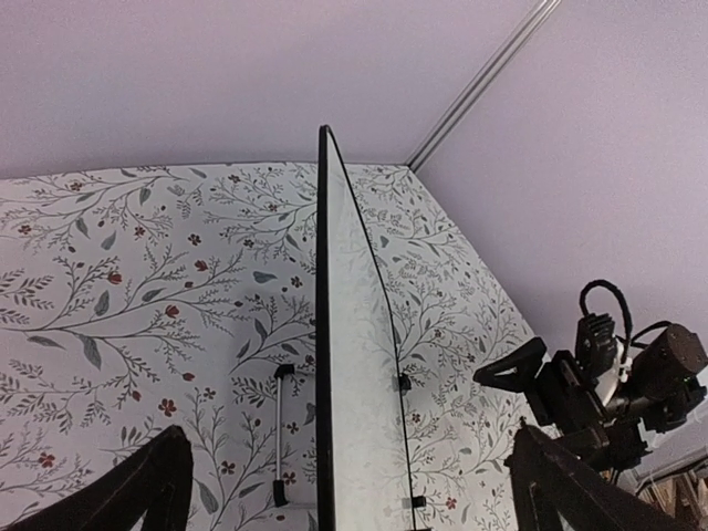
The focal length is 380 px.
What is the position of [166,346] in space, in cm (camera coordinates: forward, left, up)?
(34.1, 18.4, -8.6)

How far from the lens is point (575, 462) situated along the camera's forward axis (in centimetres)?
6.8

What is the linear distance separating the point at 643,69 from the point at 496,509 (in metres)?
0.831

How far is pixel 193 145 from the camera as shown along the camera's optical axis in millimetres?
509

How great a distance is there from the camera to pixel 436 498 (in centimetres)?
38.6

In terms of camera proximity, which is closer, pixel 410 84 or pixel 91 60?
pixel 91 60

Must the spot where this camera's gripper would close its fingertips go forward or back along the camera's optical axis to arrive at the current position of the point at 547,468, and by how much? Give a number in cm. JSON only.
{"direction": "back", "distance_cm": 2.2}

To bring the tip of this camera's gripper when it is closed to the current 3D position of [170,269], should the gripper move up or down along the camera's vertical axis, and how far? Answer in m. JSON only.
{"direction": "up", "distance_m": 0.042}

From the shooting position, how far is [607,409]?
0.277 metres

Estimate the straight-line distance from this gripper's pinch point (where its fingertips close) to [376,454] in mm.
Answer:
142

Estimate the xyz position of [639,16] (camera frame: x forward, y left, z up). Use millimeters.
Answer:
(500, -595, 502)

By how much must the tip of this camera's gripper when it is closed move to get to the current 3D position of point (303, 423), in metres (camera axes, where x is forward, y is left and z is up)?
(0.277, 0.049, -0.119)

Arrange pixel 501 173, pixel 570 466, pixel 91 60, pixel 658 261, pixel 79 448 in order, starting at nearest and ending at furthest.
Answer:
1. pixel 570 466
2. pixel 79 448
3. pixel 91 60
4. pixel 658 261
5. pixel 501 173

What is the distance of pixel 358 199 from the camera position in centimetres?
69.3

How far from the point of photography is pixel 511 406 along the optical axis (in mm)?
563

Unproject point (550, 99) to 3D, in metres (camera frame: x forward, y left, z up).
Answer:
(0.688, -0.433, 0.349)

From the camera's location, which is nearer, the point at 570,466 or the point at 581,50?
the point at 570,466

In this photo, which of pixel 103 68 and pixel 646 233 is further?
pixel 646 233

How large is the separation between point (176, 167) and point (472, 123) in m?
0.666

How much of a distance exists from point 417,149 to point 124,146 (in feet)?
2.269

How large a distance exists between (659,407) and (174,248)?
0.583 metres

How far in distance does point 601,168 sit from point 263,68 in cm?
66.3

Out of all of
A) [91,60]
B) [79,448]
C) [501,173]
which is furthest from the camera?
[501,173]

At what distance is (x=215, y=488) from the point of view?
0.281m

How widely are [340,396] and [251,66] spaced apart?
0.453 m

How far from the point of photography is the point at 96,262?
0.346m

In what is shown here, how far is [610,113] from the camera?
23.82 inches
